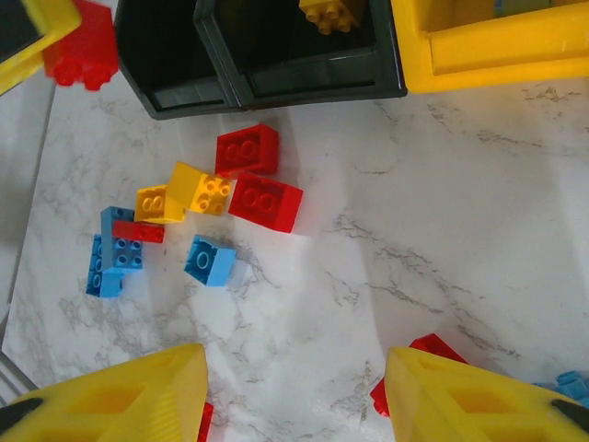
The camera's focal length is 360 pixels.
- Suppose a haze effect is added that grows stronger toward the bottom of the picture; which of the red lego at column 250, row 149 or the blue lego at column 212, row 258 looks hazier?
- the blue lego
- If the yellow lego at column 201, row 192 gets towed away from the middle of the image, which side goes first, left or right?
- left
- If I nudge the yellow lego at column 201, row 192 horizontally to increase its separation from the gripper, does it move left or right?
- left
